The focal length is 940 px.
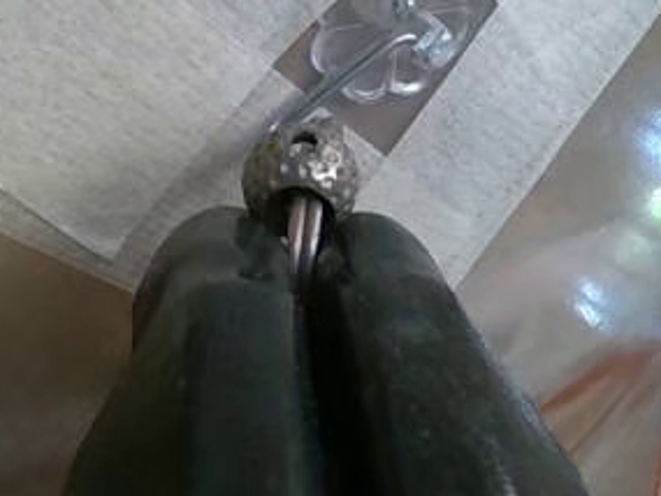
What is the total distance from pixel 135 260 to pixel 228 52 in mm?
27

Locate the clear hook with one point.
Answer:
(379, 42)

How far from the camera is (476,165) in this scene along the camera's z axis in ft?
0.441

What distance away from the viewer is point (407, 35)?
0.372 ft

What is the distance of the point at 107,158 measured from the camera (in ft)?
0.321

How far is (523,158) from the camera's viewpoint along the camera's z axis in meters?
0.140

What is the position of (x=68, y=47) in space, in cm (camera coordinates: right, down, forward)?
(-2.6, -2.0, 8.8)

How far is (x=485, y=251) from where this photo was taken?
14.8cm

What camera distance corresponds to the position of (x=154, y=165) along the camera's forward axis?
0.334ft

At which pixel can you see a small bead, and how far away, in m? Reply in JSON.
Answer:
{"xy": [300, 172], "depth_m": 0.103}

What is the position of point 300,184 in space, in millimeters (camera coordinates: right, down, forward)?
(-4, -7, 103)

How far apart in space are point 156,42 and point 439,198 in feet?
0.176

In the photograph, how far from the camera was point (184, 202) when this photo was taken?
107 millimetres

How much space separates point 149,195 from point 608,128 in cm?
7.8

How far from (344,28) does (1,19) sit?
0.133 ft

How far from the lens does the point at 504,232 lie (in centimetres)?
14.8
